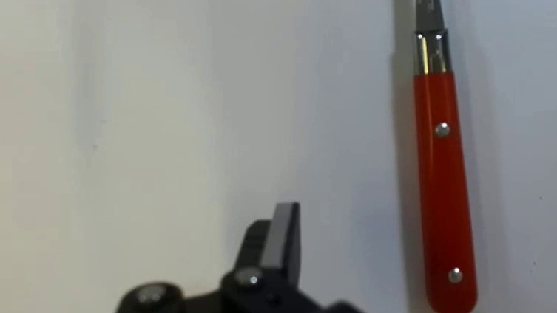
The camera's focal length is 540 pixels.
What depth does the camera see the fork at pixel [444, 192] at?
(A) 3.5 inches (B) 7.2 inches
=> (B) 7.2 inches
Give an estimate of the distance between point [414, 135] and the fork at pixel [444, 192]. I need it in inches.
=> 1.0 inches
how far point [355, 124] from point [519, 229]
(A) 1.7 inches (B) 4.8 inches (C) 2.9 inches (D) 1.0 inches
=> (C) 2.9 inches
Does point [355, 124] fall at a range of less than 5 inches from the camera?
(A) Yes (B) No
=> (B) No
Point [373, 92] — depth?
(A) 4.6 inches (B) 21.6 inches (C) 12.9 inches (D) 7.7 inches
=> (D) 7.7 inches
what is distance between point [373, 92] and point [365, 167]
(A) 3.1 inches (B) 5.1 inches (C) 1.8 inches (D) 1.1 inches
=> (D) 1.1 inches
I need to know if point [414, 135] is closer than 5.7 inches to the camera.
(A) No (B) Yes
=> (A) No
